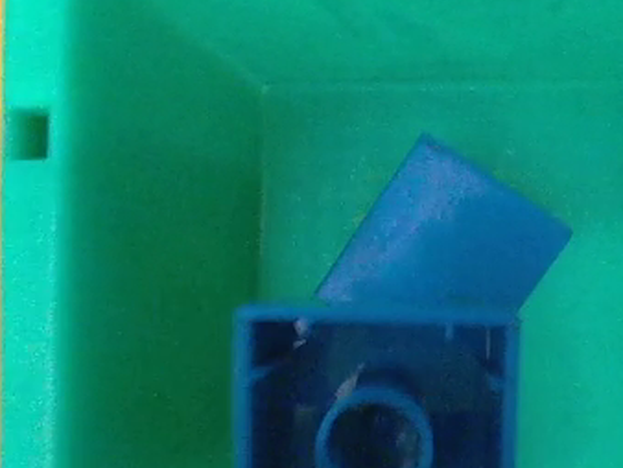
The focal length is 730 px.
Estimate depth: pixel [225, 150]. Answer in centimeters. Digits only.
14.6
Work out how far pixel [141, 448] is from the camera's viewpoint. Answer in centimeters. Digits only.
11.2
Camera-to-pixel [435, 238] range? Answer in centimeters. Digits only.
12.5
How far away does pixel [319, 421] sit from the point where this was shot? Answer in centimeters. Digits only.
9.7
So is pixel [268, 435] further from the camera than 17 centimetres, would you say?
No.
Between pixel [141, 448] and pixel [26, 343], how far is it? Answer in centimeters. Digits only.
2.8
